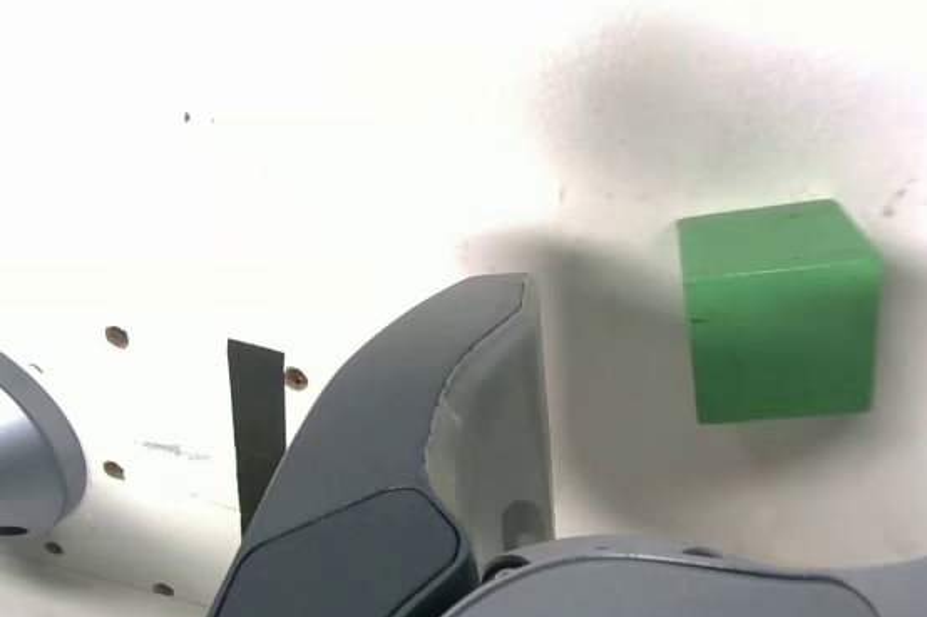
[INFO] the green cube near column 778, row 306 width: 3.9 centimeters
